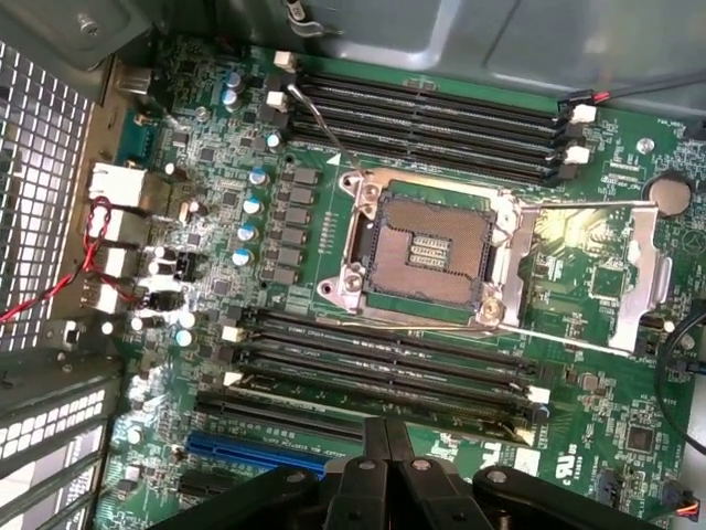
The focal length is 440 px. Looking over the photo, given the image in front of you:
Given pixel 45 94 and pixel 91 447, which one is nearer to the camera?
pixel 45 94

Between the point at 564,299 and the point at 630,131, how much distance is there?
9.3cm

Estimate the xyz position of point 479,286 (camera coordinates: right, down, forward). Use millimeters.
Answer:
(64, 8, 218)

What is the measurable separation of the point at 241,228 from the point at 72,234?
74 millimetres

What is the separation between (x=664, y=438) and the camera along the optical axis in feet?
0.703

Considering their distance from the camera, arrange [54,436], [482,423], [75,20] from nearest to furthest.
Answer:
[75,20] → [54,436] → [482,423]

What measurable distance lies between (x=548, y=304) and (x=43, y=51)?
0.244m

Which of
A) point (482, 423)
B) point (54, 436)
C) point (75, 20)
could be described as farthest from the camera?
point (482, 423)

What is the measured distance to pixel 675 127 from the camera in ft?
0.724

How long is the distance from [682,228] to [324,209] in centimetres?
18.3

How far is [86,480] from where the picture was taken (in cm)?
21.1

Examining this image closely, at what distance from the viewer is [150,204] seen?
0.211 meters

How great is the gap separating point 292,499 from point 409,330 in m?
0.135

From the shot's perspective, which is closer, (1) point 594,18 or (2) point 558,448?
(1) point 594,18

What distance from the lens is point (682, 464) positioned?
21.4 cm

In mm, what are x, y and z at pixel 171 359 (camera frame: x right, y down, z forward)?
(-93, 46, 224)

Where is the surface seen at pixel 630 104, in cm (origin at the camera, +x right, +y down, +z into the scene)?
(13.9, -8.3, 21.5)

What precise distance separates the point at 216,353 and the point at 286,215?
7.9 centimetres

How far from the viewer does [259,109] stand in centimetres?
22.7

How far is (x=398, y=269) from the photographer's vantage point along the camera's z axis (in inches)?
8.67

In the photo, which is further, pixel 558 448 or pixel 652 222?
pixel 558 448

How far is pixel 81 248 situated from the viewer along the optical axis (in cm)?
20.1

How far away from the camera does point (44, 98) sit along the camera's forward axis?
6.56 inches
